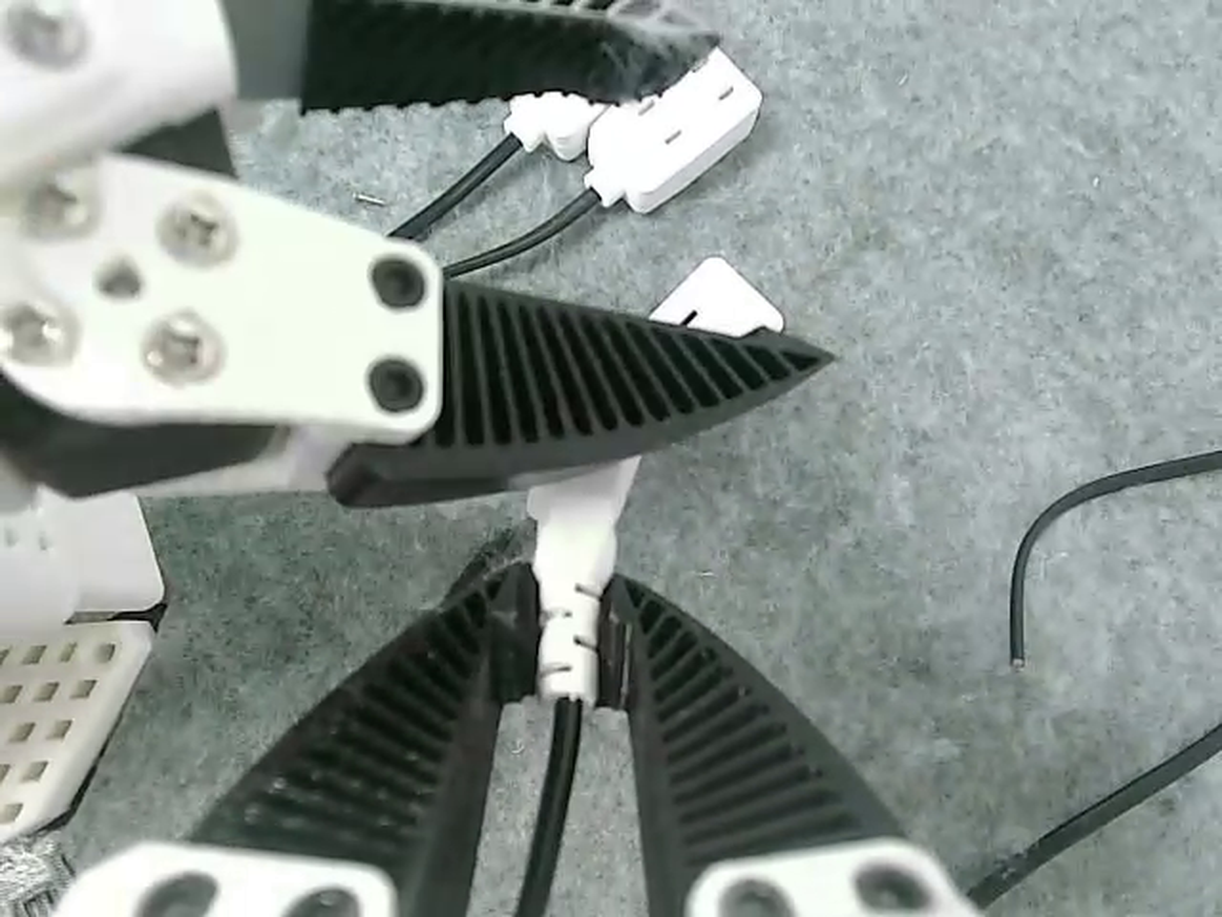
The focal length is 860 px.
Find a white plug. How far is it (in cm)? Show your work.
Position in the image: (655, 144)
Opposite edges: (594, 189), (743, 76)
Span in pixels = √((743 - 594)² + (189 - 76)²) = 187 px
Real span ≈ 5.6 cm
Distance from the camera = focal length × real span / span in pixels = 860 × 5.6 / 187 = 25.8 cm
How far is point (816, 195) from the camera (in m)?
0.28
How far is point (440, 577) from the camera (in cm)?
24.1
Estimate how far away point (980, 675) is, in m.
0.25
